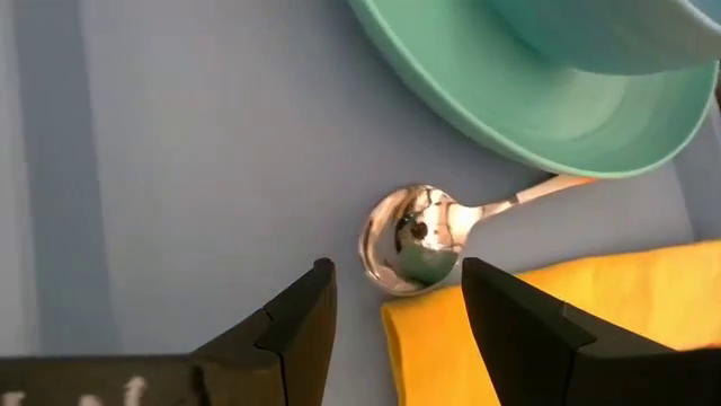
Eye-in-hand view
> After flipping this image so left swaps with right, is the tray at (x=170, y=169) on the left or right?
right
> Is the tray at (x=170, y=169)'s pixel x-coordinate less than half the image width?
yes
